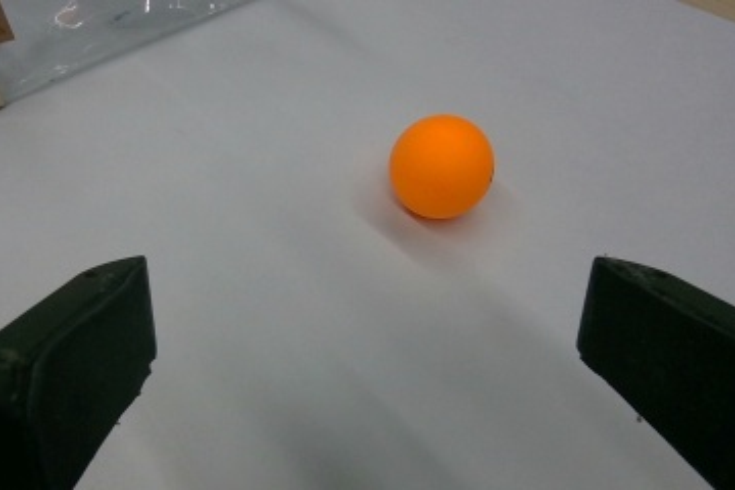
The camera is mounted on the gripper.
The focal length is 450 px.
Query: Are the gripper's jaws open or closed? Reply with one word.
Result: Open
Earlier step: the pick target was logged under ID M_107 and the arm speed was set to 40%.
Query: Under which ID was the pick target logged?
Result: M_107
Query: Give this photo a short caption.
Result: Orange ball between gripper jaws
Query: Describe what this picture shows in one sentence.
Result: A plain orange ball rests on a white surface in front of two dark gripper jaws, with some clear plastic at the upper left.
Query: To grasp the orange ball at (x=442, y=166), what opening width is needed?
Result: 38 mm.
